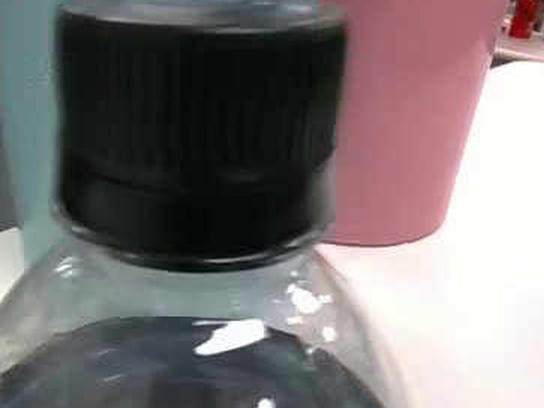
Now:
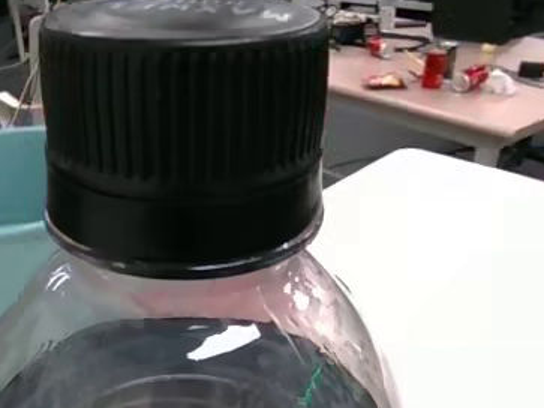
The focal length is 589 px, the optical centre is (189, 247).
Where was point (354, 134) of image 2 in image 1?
hidden
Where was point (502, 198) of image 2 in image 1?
out of view
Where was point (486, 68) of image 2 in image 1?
out of view
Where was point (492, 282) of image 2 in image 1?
out of view
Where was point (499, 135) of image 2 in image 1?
out of view
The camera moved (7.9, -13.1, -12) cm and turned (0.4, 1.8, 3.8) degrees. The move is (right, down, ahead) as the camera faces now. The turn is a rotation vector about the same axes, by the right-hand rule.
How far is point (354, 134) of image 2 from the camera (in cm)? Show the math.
Same point in image 1: hidden, so can't triangulate
Depth ≈ 347.5 cm
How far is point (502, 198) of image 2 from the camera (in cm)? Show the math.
Same point in image 1: out of view, so can't triangulate
Depth ≈ 81.8 cm
